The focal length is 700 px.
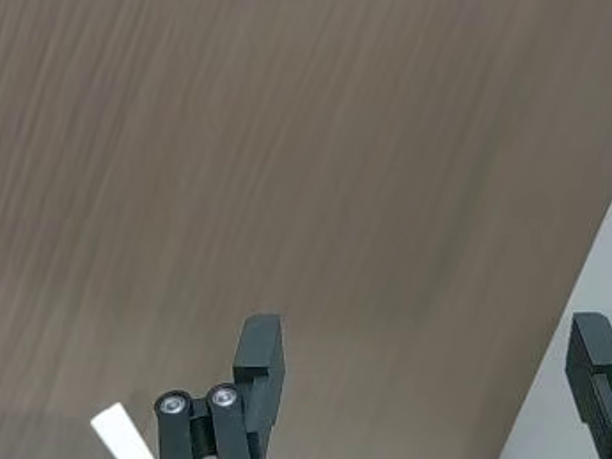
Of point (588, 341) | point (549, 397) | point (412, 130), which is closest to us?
point (588, 341)

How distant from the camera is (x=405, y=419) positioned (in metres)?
0.57

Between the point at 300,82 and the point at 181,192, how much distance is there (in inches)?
2.98

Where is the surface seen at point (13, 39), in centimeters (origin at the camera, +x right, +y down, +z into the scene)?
(-9.7, -6.4, 24.4)

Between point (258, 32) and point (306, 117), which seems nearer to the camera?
point (258, 32)

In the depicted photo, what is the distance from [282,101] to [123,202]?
0.09 m

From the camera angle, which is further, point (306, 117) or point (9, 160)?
point (306, 117)

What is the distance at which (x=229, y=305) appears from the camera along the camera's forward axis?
0.37 metres

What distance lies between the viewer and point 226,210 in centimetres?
33.9

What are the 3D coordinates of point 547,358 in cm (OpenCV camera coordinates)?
(25.2, 13.6, 71.2)

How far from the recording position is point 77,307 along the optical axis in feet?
1.02

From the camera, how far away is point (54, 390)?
324 millimetres

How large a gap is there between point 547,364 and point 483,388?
0.11m

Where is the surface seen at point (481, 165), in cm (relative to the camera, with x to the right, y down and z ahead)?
(12.1, -4.4, 46.8)

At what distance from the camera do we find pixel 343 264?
41.8 centimetres

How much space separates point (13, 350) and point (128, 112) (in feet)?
0.35

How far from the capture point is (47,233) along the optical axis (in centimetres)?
28.6

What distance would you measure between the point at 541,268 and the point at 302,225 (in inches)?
12.46

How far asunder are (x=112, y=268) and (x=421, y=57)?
0.20m

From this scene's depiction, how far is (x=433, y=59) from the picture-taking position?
385 mm

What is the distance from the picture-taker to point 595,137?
0.56m

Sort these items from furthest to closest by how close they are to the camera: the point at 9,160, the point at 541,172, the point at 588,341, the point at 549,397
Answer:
the point at 549,397 → the point at 541,172 → the point at 9,160 → the point at 588,341
